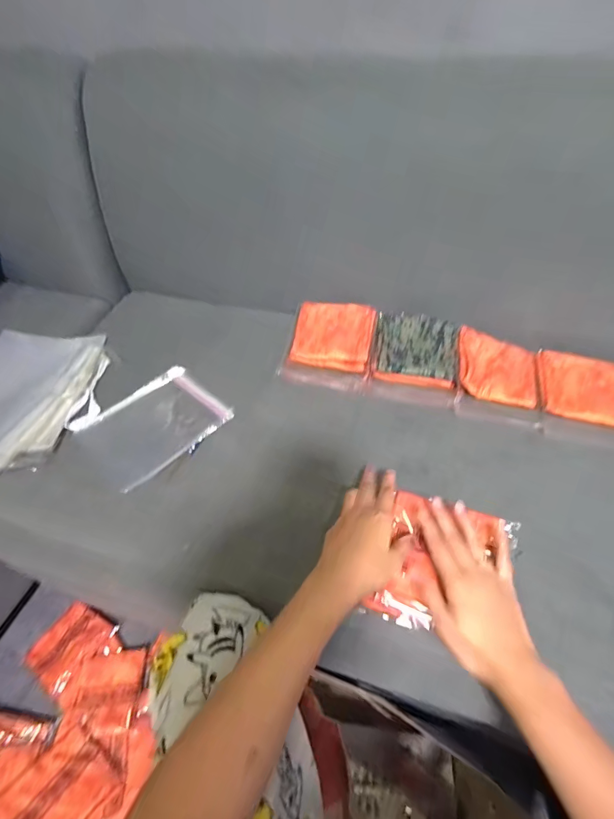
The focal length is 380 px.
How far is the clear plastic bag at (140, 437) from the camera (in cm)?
54.8
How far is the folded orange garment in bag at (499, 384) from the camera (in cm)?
57.3
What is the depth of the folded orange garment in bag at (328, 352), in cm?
62.2
